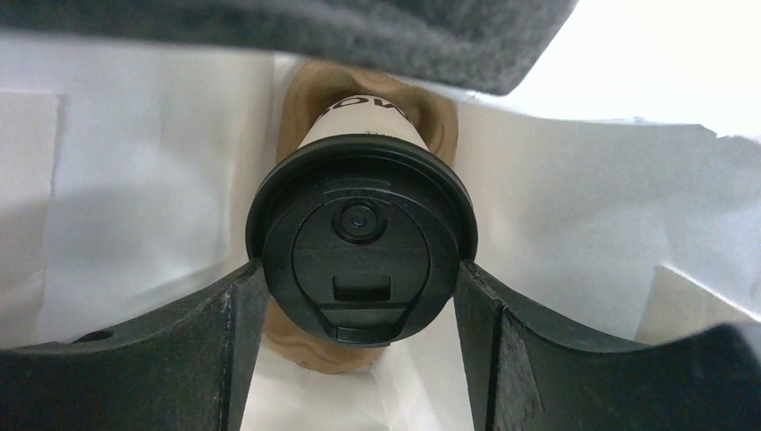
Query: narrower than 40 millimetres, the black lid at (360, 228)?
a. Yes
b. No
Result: b
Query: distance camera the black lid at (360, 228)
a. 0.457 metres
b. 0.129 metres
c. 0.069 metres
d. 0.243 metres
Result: b
